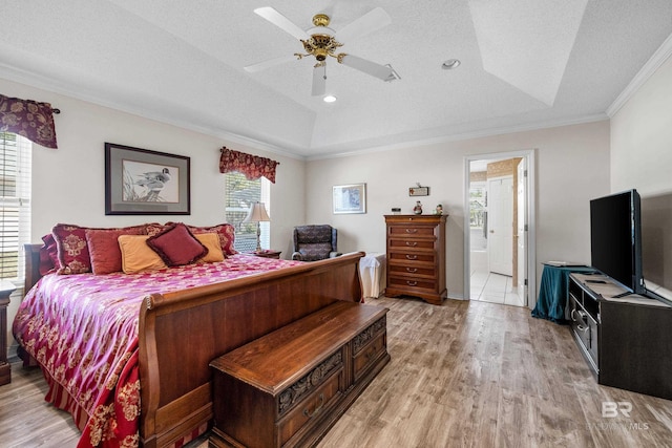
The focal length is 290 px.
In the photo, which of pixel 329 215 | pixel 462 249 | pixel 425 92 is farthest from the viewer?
pixel 329 215

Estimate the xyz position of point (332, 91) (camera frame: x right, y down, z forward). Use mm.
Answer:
(-45, -1604, 3521)

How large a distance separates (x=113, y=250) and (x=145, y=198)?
890 mm

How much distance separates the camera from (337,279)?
8.61ft

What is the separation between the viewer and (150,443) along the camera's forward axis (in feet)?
4.27

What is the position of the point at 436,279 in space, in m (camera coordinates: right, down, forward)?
(1.40, 0.78, 4.06)

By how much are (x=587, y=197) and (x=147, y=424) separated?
4.73 metres

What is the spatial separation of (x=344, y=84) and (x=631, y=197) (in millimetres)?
2765

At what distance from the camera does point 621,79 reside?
8.70 feet

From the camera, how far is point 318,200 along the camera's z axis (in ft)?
18.5

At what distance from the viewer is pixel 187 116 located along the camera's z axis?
139 inches

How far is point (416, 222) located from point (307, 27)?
2780 millimetres

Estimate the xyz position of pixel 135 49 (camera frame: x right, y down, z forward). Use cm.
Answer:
(-171, -149, 249)

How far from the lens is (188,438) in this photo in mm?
1477

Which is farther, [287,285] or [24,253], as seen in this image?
[24,253]

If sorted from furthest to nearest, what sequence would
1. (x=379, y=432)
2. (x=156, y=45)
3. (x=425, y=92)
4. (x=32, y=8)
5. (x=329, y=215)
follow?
(x=329, y=215)
(x=425, y=92)
(x=156, y=45)
(x=32, y=8)
(x=379, y=432)

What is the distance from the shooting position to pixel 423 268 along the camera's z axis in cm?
416

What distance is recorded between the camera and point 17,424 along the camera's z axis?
5.66 ft

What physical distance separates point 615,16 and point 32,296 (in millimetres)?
4734

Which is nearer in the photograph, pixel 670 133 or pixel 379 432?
pixel 379 432

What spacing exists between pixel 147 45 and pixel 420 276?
401 cm

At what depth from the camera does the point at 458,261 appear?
171 inches

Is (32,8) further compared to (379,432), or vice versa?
(32,8)
